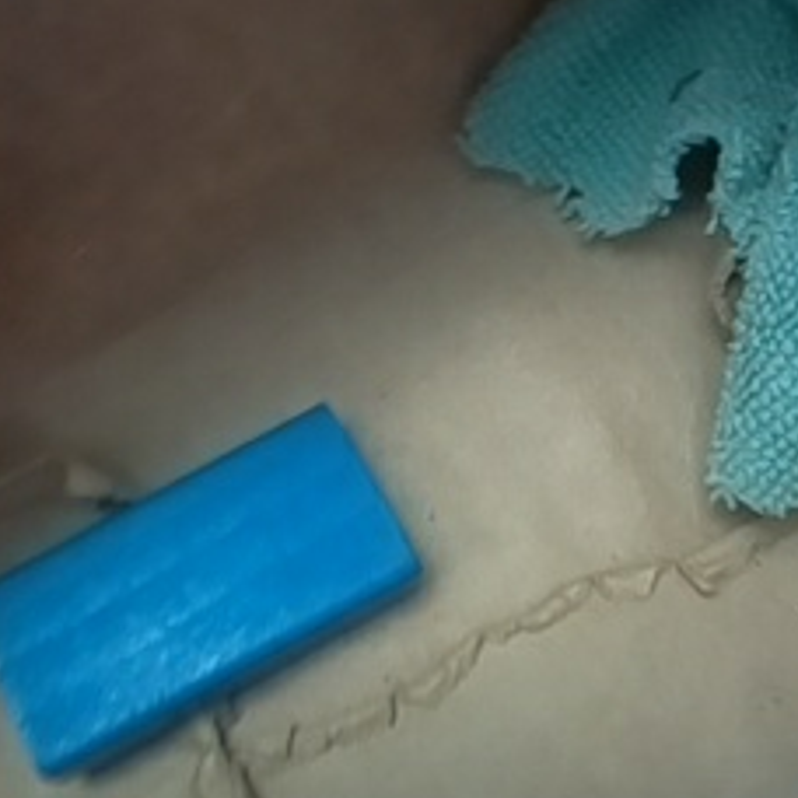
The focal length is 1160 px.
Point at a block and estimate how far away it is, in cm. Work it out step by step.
Position in the image: (278, 547)
Edge pixels: (5, 696), (379, 490)
Apparent size = √((379 - 5)² + (696 - 490)²) = 427 px
True size ≈ 6.3 cm
Distance from the camera = focal length × true size / apparent size = 1160 × 6.3 / 427 = 17.1 cm
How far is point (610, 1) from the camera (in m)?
0.169
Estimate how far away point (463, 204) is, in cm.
19.2
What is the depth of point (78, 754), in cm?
16.9
